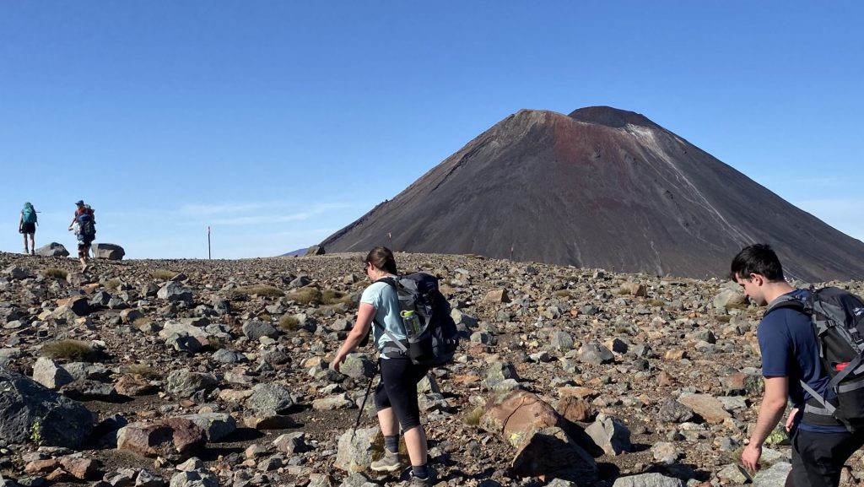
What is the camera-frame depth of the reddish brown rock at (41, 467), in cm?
479.7
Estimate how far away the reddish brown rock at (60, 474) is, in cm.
471.1
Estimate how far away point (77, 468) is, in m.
4.793
